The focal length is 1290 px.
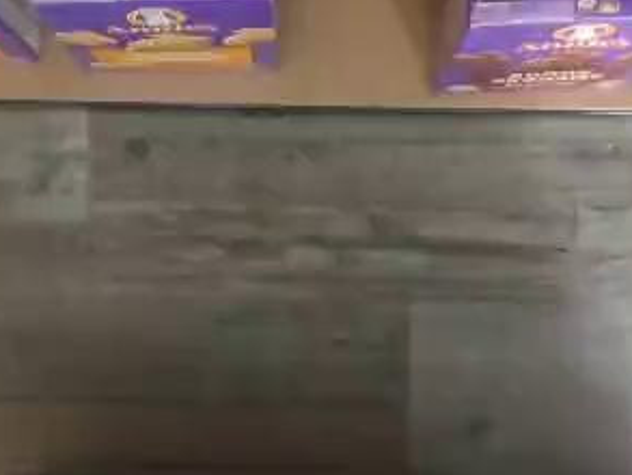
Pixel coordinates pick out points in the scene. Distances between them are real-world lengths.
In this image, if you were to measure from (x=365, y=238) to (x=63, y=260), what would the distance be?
9.19 inches

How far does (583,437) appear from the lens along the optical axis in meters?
0.991

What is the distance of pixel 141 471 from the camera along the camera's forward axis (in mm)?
987

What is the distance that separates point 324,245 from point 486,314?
0.134m

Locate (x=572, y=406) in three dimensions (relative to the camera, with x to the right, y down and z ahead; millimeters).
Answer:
(195, 129, 992)

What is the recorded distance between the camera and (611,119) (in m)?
1.005

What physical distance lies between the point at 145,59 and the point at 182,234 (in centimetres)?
16.4

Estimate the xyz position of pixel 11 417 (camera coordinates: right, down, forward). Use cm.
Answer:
(-23.5, 13.9, 98.9)

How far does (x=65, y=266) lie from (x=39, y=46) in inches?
6.89

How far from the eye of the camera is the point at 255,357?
993mm

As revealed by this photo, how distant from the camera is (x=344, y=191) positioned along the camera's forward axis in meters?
1.001

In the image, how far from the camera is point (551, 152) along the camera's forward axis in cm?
100.3

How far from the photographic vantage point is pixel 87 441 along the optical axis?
988 millimetres

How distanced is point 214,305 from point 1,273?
0.167 metres

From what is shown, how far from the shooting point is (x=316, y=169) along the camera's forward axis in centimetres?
100.2

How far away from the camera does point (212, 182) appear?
1.001m

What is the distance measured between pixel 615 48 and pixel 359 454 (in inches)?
14.31

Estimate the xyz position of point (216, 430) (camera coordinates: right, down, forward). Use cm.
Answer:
(-7.6, 14.8, 99.0)
